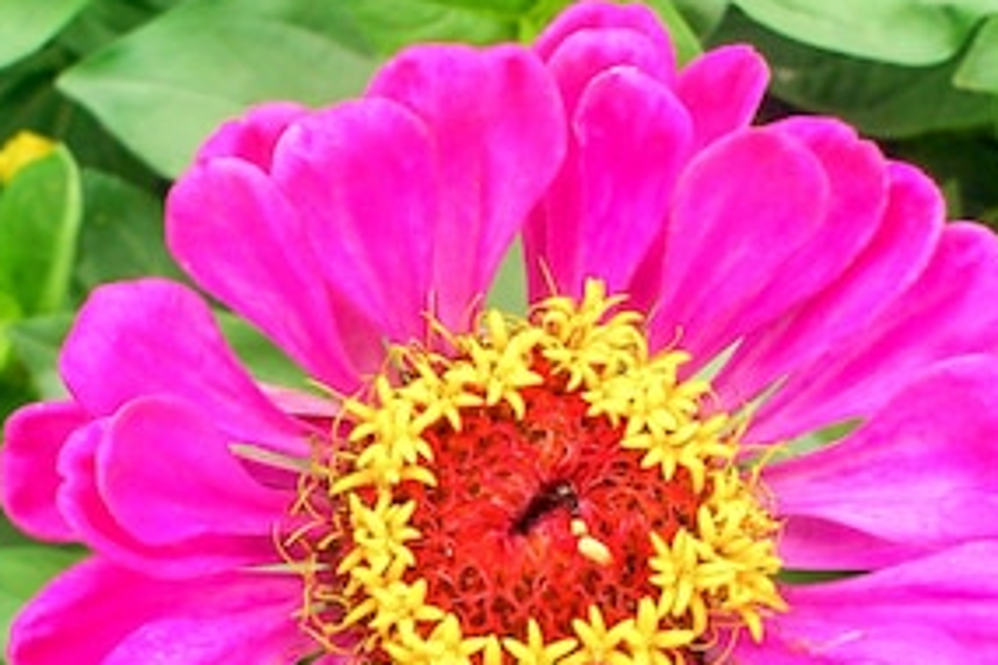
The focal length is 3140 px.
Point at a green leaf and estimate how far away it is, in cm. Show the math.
Location: (222, 68)
Edge pixels: (82, 103), (358, 26)
Size in pixels = √((358 - 82)² + (103 - 26)²) = 287 px
Actual size ≈ 2.9 cm
Distance from the camera = focal length × actual size / size in pixels = 3140 × 2.9 / 287 = 31.7 cm
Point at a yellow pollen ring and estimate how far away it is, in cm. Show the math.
Location: (551, 645)
Edge pixels: (309, 600), (754, 481)
Size in pixels = √((754 - 309)² + (600 - 481)²) = 461 px
Actual size ≈ 3.7 cm
Distance from the camera = focal length × actual size / size in pixels = 3140 × 3.7 / 461 = 25.2 cm
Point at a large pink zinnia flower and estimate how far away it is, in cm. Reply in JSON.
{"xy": [558, 568], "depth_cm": 25.3}
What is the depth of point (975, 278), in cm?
24.3
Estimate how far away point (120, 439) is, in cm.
23.4
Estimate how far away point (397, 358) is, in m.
0.262
